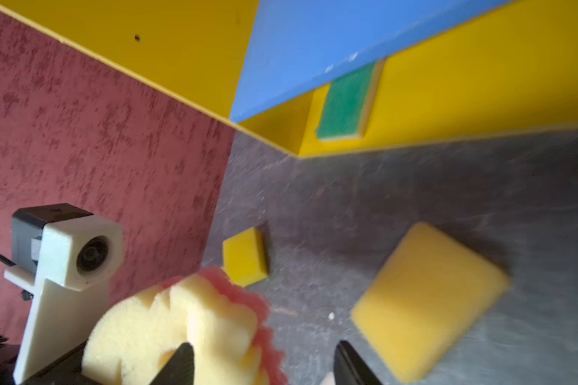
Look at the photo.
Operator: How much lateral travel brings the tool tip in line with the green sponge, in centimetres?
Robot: 12 centimetres right
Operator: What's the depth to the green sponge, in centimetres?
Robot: 32 centimetres
